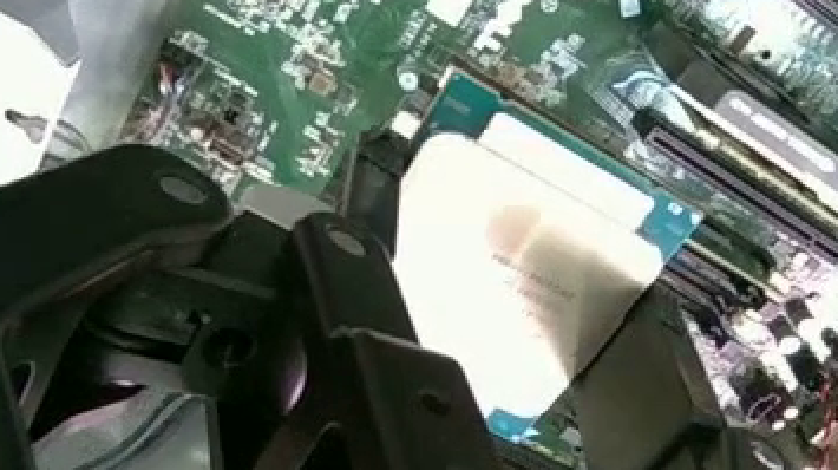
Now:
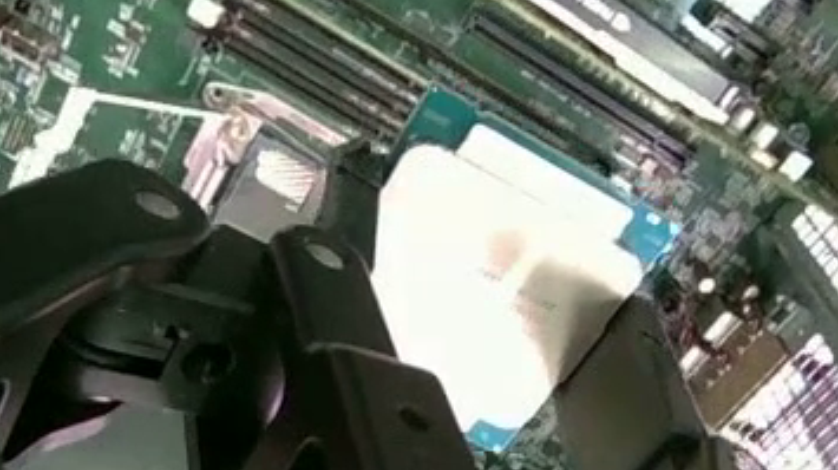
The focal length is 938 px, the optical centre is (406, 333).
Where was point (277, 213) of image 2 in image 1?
hidden
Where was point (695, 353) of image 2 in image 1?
[833, 426]
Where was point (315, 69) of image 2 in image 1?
hidden
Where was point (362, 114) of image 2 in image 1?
hidden
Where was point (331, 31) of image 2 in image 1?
hidden
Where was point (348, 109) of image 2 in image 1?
hidden
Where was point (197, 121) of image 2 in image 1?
hidden
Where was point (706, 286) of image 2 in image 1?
out of view
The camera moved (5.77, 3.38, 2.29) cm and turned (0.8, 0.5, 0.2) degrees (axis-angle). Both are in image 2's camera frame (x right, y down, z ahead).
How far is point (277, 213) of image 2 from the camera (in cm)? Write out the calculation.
Match in image 1: hidden, so can't triangulate
Estimated depth: about 33.1 cm
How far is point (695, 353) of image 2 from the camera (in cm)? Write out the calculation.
Match in image 1: (833, 426)
Lens distortion: small
With the camera's turn undone = (833, 426) rotated by (-0.8, -0.5, -0.2) degrees = (824, 437)
Parallax in x = 824 - 695 = 129 px
Pixels from centre = 824 - 406 = 418 px
Depth = (focal length * move right - pixels from centre * move ahead) / parallax = (938 * 5.77 - 418 * 2.29) / 129 = (5412.26 - 957.22) / 129 = 4455.04 / 129 = 34.5 cm
